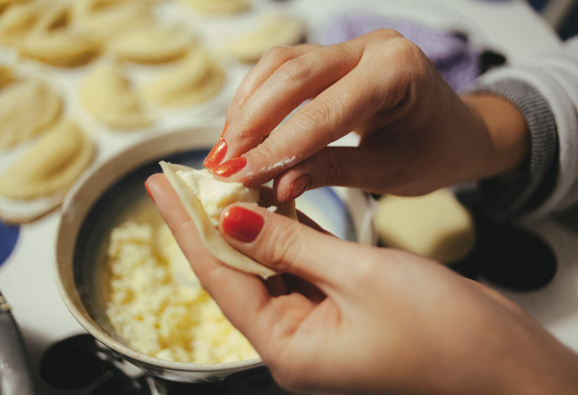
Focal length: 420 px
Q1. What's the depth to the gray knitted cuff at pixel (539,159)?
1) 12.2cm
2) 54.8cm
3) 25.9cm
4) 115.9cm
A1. 3

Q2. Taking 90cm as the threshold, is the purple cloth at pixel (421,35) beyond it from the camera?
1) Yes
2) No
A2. 2

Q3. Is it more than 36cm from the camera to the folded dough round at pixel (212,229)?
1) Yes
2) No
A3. 2

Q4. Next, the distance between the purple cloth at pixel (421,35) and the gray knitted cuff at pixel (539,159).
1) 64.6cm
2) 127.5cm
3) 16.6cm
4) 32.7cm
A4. 3

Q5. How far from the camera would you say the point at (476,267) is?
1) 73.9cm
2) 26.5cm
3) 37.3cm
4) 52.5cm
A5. 2

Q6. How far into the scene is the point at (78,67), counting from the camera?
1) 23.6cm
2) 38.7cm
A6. 2

